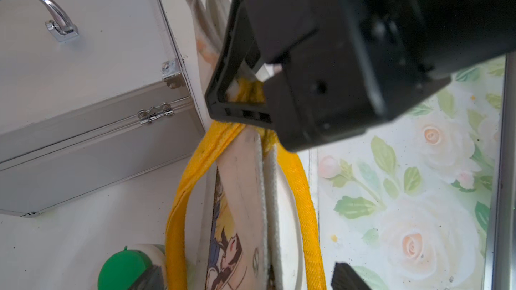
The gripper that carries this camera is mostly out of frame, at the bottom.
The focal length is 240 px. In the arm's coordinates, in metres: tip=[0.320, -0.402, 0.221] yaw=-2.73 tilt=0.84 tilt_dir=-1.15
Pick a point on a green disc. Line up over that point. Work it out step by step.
Green disc: pixel (122, 275)
Going straight down, the gripper lands at: (252, 256)
Offset right in the image ≈ -0.104 m
Offset up in the image ≈ -0.008 m
Image right, in the arm's axes = (cos(yaw), sin(yaw)) = (cos(-2.73), sin(-2.73)) = (-0.916, -0.400)
Image up, in the arm's axes = (-sin(yaw), cos(yaw)) = (0.400, -0.916)
Move = offset right × image right + offset up × image up = -0.104 × (-0.916, -0.400) + (-0.008) × (0.400, -0.916) = (0.092, 0.049) m
Target = tip + move = (0.320, -0.402) + (0.092, 0.049) = (0.412, -0.353) m
Distance to move = √(0.092² + 0.049²) = 0.104 m
Lined up already (within 0.02 m)? 0.104 ≥ 0.02, so no
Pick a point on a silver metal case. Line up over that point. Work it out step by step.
Silver metal case: pixel (44, 85)
Going straight down, the gripper lands at: (252, 256)
Offset right in the image ≈ -0.171 m
Offset up in the image ≈ 0.129 m
Image right, in the arm's axes = (cos(yaw), sin(yaw)) = (cos(-2.73), sin(-2.73)) = (-0.916, -0.400)
Image up, in the arm's axes = (-sin(yaw), cos(yaw)) = (0.400, -0.916)
Move = offset right × image right + offset up × image up = -0.171 × (-0.916, -0.400) + 0.129 × (0.400, -0.916) = (0.208, -0.050) m
Target = tip + move = (0.320, -0.402) + (0.208, -0.050) = (0.528, -0.452) m
Distance to move = √(0.208² + (-0.050)²) = 0.214 m
Lined up already (within 0.02 m)? 0.214 ≥ 0.02, so no
